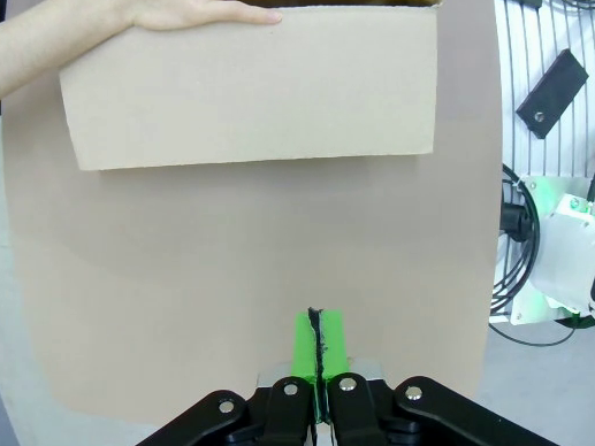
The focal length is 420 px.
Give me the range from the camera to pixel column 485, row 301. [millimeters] 453
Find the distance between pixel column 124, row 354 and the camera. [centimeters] 47
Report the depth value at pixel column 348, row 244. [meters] 0.44
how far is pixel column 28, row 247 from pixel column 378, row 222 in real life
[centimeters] 42
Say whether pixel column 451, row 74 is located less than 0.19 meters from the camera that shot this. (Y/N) N
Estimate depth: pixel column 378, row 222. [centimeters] 44
